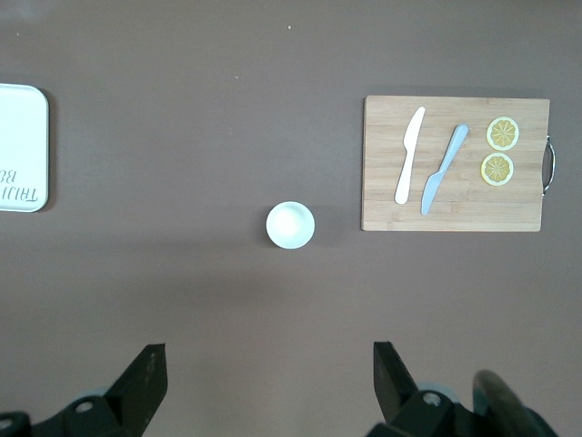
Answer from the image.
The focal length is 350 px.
how far the surface at column 442, row 269 from the surface at column 182, row 107
Reply in plain English. Around 55.9cm.
how far the surface at column 549, row 421 from the surface at column 99, row 196
Reply in plain English. Around 95.9cm.
how far the surface at column 156, row 334 from the surface at column 325, row 320
Reply in plain English. Around 31.6cm.
How far does the camera sit from the surface at column 330, row 179? Reply in plain English. Estimated at 63.8cm.
Estimate the camera's range to the surface at column 549, row 421. Reply in plain English. Approximately 68.5cm.
